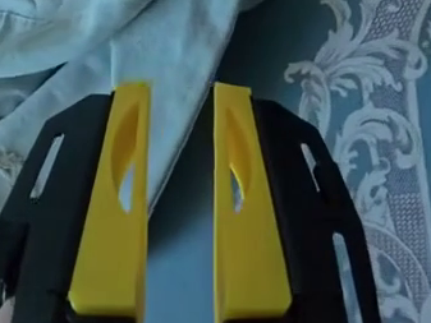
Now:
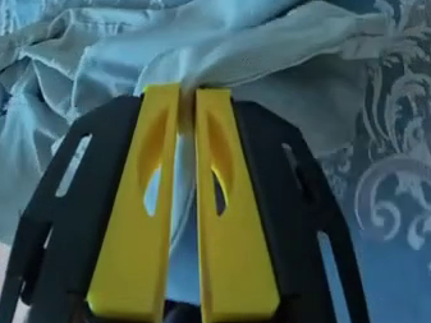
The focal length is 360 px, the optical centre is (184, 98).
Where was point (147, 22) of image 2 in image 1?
[35, 11]
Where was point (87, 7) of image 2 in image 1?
out of view
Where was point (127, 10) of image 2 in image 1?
out of view
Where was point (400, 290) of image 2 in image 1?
out of view
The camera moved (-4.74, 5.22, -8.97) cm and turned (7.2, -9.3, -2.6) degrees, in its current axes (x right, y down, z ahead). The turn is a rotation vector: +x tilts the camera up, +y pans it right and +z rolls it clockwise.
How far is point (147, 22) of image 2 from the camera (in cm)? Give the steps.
Same point in image 1: (35, 11)
Lens distortion: too large to triangulate
Depth ≈ 48.4 cm
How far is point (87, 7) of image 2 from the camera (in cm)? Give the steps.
Same point in image 1: out of view, so can't triangulate
Depth ≈ 63.0 cm
